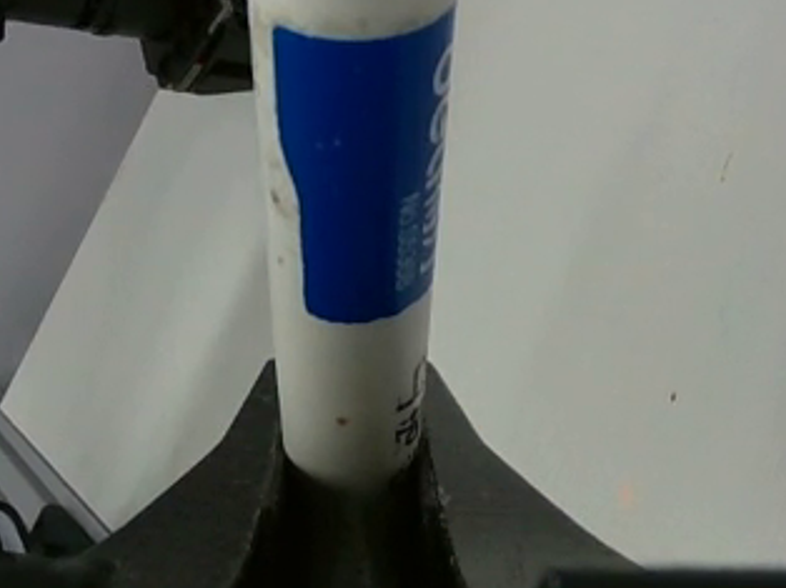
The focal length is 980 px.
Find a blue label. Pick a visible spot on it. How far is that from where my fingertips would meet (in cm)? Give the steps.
Where the fingertips would meet: at (355, 384), depth ≈ 14.9 cm
Blue label: at (364, 106), depth ≈ 6.7 cm
Forward = object depth - fingertip depth = 6.7 - 14.9 = -8.2 cm
Right of the fingertips ≈ 0.2 cm
Down from the fingertips ≈ -3.0 cm
Straight-line distance = √(forward² + right² + down²) = √((-8.2)² + 0.2² + (-3.0)²) = 8.7 cm
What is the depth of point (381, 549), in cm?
10.7
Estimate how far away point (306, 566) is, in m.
0.11
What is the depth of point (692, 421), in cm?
36.7
